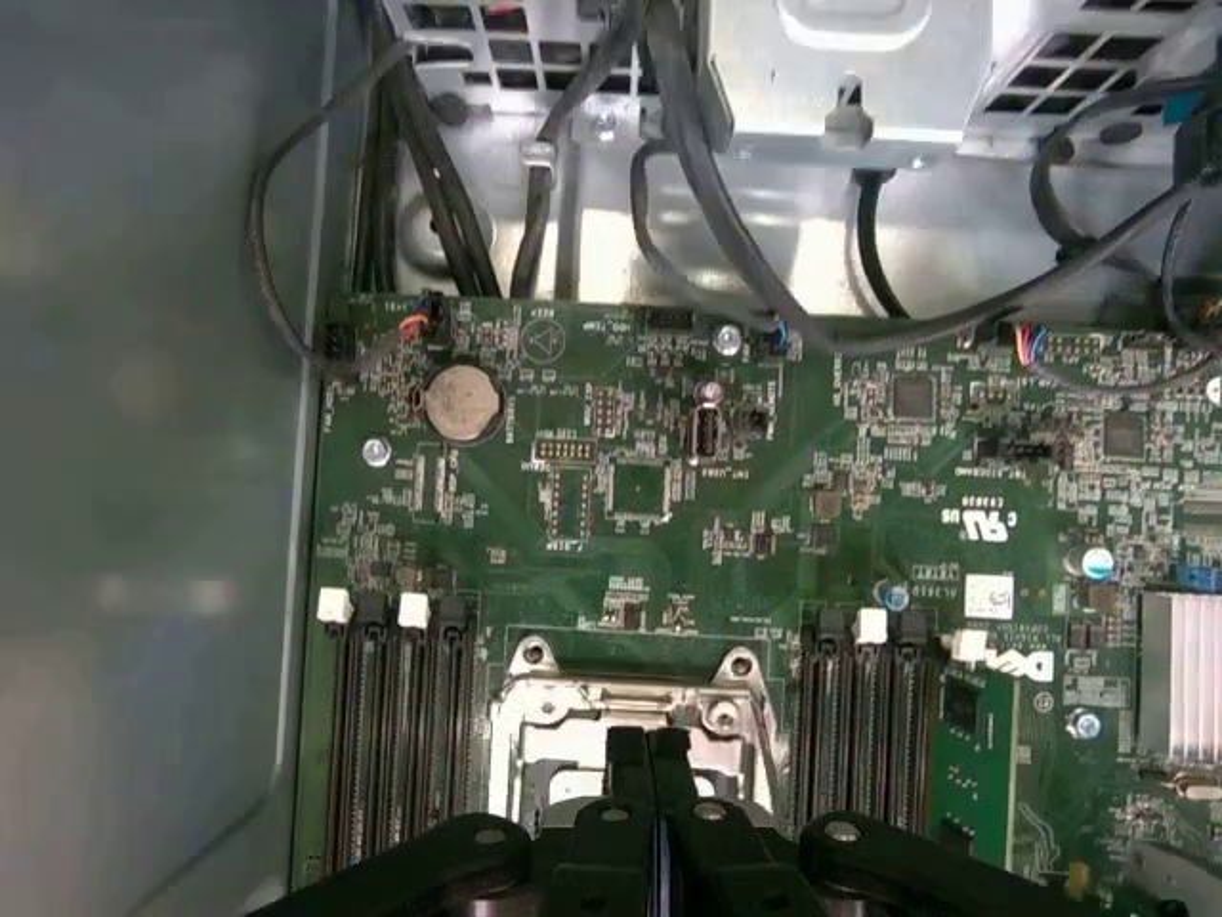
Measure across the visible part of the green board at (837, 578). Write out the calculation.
Actual size ~ 22.8 cm
Endpoints: (316, 473), (1138, 639)
Size in the image = sqrt((1138 - 316)**2 + (639 - 473)**2) = 839 px
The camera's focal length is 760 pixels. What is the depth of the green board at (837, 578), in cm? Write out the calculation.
Distance from the camera = focal length * actual size / size in the image = 760 * 22.8 / 839 = 20.7 cm
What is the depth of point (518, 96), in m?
0.221
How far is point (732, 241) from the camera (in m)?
0.156
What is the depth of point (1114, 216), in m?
0.223
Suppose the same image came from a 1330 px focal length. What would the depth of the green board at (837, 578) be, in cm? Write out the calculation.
Distance from the camera = focal length * actual size / size in the image = 1330 * 22.8 / 839 = 36.1 cm
